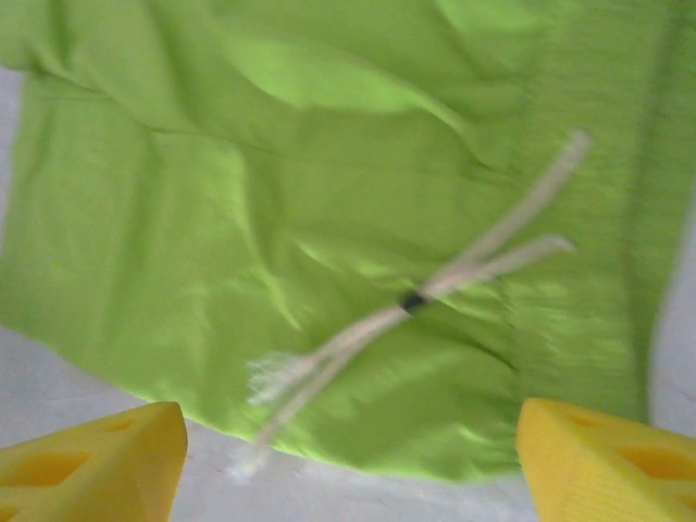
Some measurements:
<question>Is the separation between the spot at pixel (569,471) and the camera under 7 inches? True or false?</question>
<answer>true</answer>
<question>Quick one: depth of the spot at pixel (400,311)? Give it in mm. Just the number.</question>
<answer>207</answer>
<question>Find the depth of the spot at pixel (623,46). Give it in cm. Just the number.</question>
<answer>17.7</answer>
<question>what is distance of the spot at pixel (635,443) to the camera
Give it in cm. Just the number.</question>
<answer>7.0</answer>
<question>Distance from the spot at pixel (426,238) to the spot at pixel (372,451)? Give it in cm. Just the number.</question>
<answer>11.0</answer>
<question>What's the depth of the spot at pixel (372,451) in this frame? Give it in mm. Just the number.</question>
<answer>214</answer>
